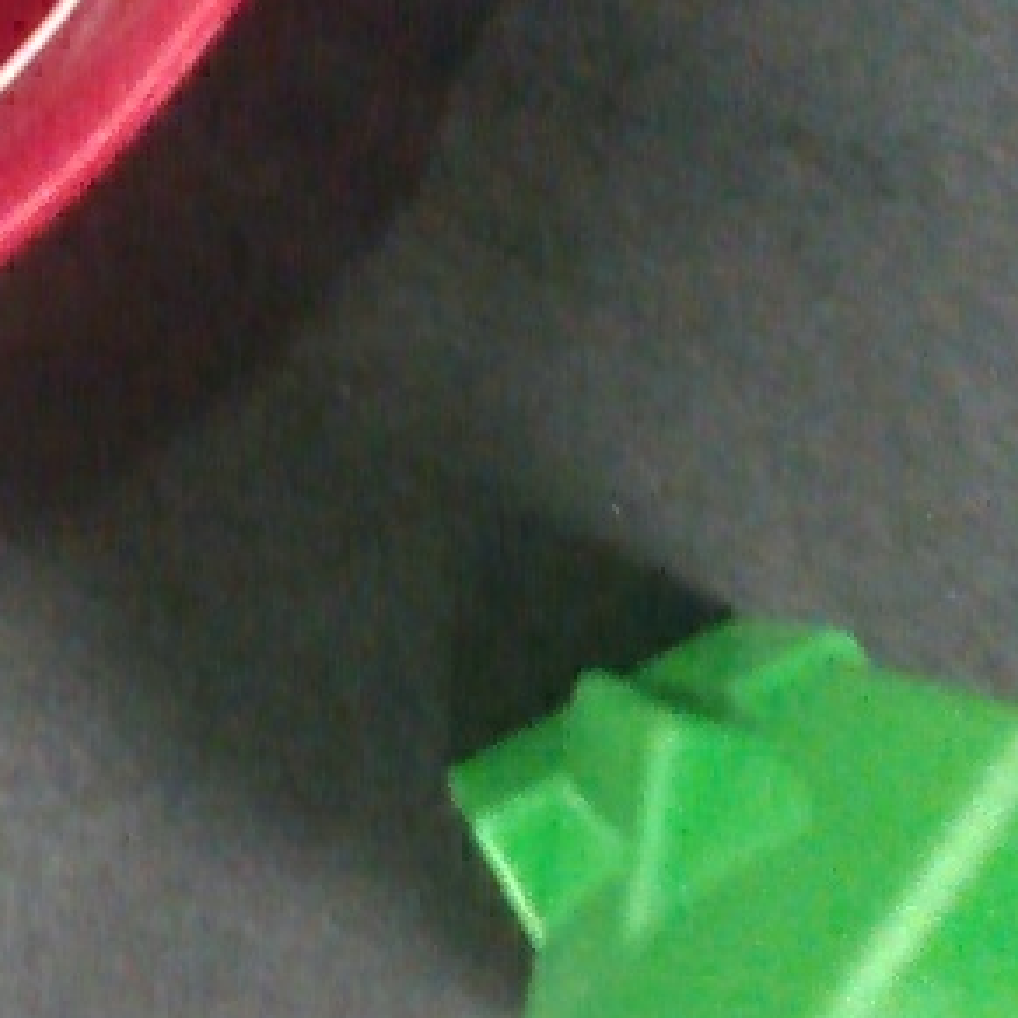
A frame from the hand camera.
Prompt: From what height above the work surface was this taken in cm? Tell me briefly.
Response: The camera is at 19.1 cm.

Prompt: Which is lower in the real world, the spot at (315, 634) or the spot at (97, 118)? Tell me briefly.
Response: It's the spot at (315, 634).

